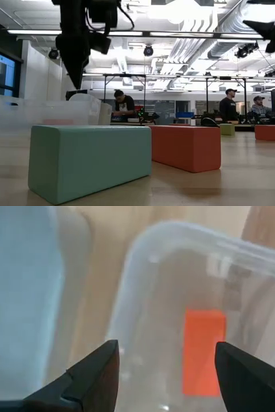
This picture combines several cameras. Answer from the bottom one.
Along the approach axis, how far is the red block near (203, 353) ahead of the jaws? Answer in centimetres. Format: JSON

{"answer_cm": 6.9}

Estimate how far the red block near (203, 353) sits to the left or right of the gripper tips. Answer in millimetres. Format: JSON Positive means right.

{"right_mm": 27}

